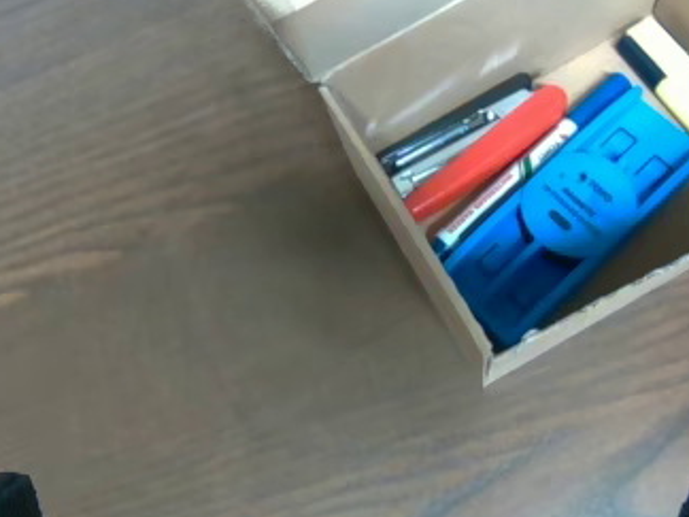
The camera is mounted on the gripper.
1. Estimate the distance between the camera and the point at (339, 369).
Around 0.357 metres.
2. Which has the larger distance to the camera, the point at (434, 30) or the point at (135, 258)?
The point at (135, 258).
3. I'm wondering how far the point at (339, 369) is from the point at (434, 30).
Around 0.171 metres.
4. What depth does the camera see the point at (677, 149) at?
Around 0.343 metres.
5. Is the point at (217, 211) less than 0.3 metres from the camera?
No.
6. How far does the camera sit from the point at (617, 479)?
Around 0.317 metres.
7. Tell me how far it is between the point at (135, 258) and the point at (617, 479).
Around 0.280 metres.
